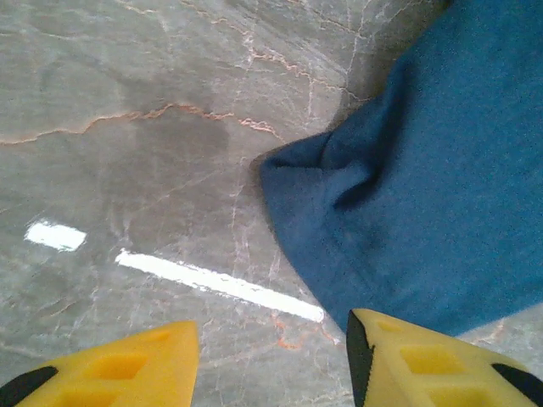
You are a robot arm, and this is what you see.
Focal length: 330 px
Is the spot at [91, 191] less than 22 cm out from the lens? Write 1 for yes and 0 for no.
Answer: 1
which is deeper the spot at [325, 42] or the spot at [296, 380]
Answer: the spot at [296, 380]
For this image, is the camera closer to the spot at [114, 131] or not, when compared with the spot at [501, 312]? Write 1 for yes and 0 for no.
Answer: 1
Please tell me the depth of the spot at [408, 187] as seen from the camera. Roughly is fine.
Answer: 15 cm
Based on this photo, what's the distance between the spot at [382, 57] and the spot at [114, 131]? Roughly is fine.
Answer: 11 cm
